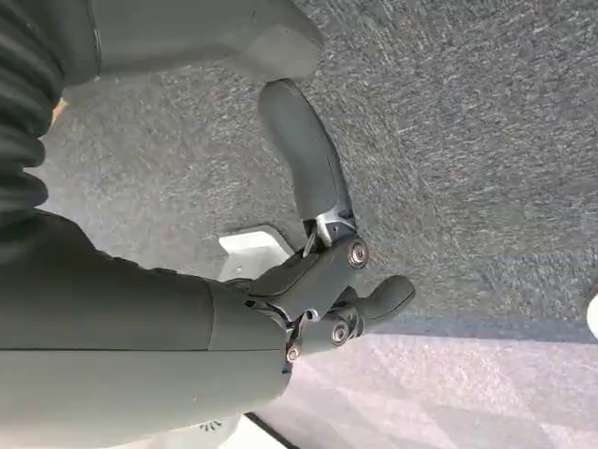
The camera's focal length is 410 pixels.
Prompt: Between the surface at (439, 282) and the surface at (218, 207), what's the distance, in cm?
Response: 70

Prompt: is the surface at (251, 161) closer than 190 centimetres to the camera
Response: Yes.

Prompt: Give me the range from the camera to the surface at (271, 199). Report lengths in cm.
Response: 117

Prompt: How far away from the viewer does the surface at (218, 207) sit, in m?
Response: 1.29

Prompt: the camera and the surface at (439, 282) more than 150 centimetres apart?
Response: No.

